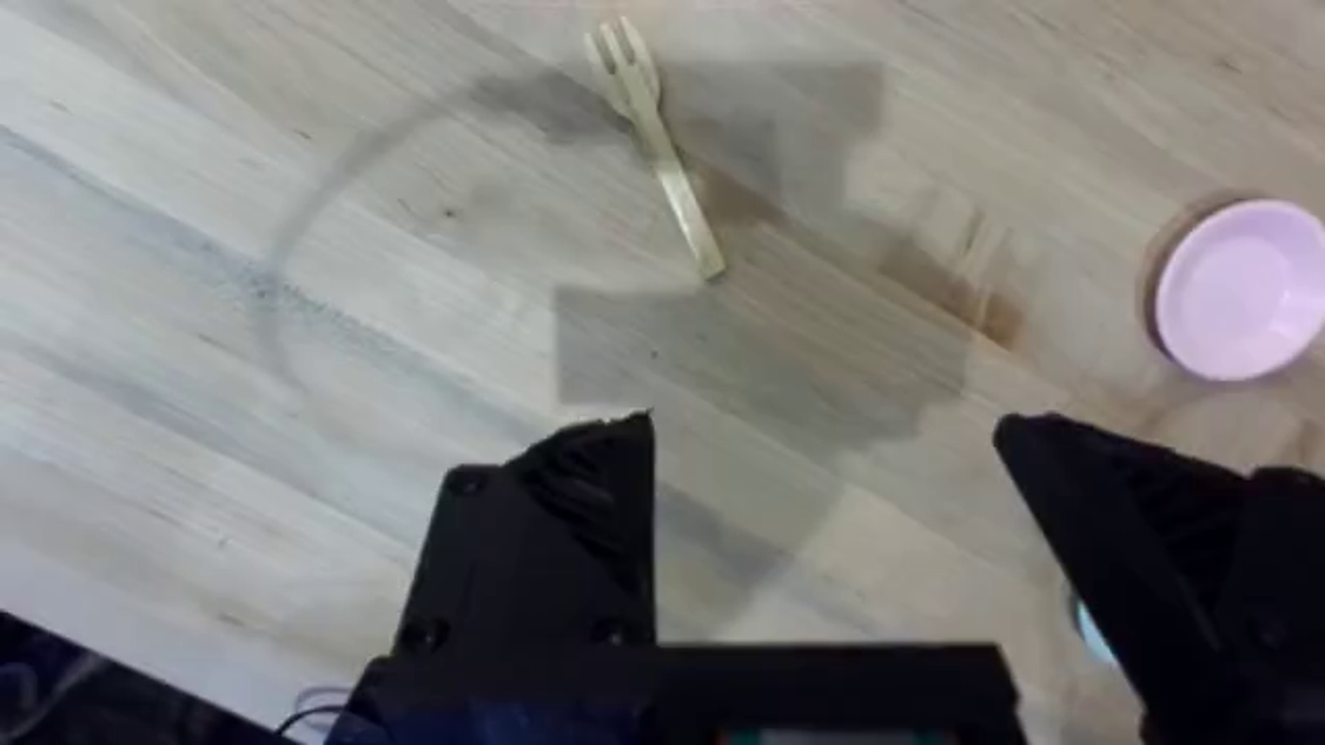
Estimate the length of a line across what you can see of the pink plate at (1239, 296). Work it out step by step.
Actual span: about 8.0 cm
Opposite edges: (1239, 203), (1239, 379)
Span in the image = 379 - 203 = 176 px
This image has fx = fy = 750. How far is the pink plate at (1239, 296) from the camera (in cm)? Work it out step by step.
Distance = focal length * actual span / span in the image = 750 * 8.0 / 176 = 34.1 cm
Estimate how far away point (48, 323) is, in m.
0.339
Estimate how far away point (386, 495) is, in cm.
36.3
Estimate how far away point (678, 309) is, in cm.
34.3
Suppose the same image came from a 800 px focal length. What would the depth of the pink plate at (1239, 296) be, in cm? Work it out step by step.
Distance = focal length * actual span / span in the image = 800 * 8.0 / 176 = 36.4 cm
